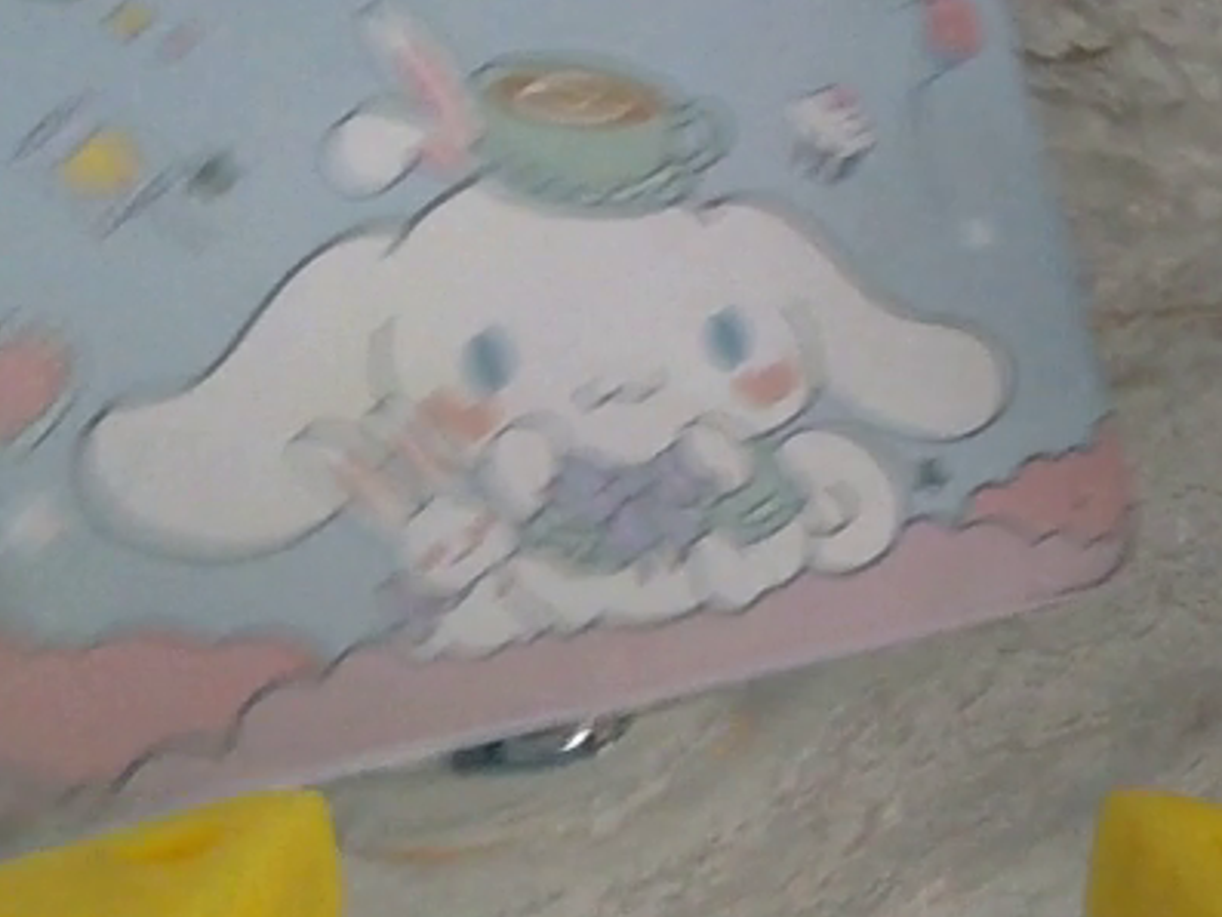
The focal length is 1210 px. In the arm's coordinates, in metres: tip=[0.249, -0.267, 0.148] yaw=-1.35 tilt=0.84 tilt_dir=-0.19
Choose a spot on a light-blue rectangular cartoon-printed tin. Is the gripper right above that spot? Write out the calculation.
Light-blue rectangular cartoon-printed tin: pixel (444, 278)
Where the gripper would land: (410, 817)
Offset right in the picture: about -0.013 m, after correcting for the viewing angle (in raw pixels, the point is right of the landing spot)
Offset up in the picture: about 0.069 m
Picture right, in the arm's axes = (cos(yaw), sin(yaw)) = (cos(-1.35), sin(-1.35)) = (0.219, -0.976)
Picture up, in the arm's axes = (-sin(yaw), cos(yaw)) = (0.976, 0.219)
Move = offset right * picture right + offset up * picture up = -0.013 * (0.219, -0.976) + 0.069 * (0.976, 0.219) = (0.064, 0.028) m
New position = tip + move = (0.249, -0.267) + (0.064, 0.028) = (0.313, -0.239) m
Distance to move = sqrt(0.064^2 + 0.028^2) = 0.070 m
Lined up (within 0.02 m)? 0.070 >= 0.02, so no
